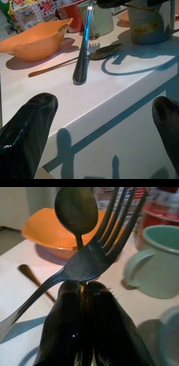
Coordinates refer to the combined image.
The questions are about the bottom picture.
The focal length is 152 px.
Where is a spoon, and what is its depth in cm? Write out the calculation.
Position in the image: (76, 209)
Endpoints: (61, 224), (96, 201)
Apparent span = sqrt((96 - 61)**2 + (224 - 201)**2) = 42 px
Actual span ~ 3.7 cm
Distance from the camera = focal length * actual span / apparent span = 152 * 3.7 / 42 = 13.4 cm
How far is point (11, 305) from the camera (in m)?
0.201
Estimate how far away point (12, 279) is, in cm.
24.3
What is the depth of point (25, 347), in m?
0.158
